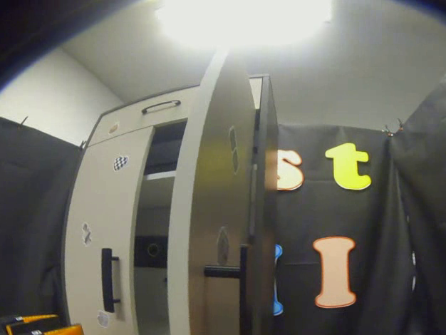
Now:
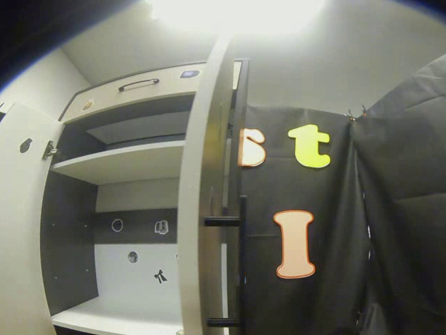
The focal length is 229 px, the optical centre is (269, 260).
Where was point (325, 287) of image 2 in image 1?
[367, 316]
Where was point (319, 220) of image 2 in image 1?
[361, 246]
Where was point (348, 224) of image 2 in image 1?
[392, 249]
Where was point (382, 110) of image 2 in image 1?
[419, 122]
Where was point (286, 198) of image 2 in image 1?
[325, 224]
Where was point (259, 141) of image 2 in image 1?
[296, 163]
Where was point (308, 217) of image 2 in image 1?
[348, 243]
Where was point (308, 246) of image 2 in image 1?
[349, 274]
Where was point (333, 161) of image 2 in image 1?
[374, 182]
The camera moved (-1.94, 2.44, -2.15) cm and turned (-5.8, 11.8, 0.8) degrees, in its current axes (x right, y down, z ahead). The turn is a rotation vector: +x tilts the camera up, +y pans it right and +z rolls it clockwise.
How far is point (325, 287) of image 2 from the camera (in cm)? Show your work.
In image 1: (367, 316)
Lens distortion: too large to triangulate
Depth ≈ 76.6 cm
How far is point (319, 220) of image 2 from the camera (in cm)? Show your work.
In image 1: (361, 246)
Lens distortion: too large to triangulate
Depth ≈ 74.1 cm
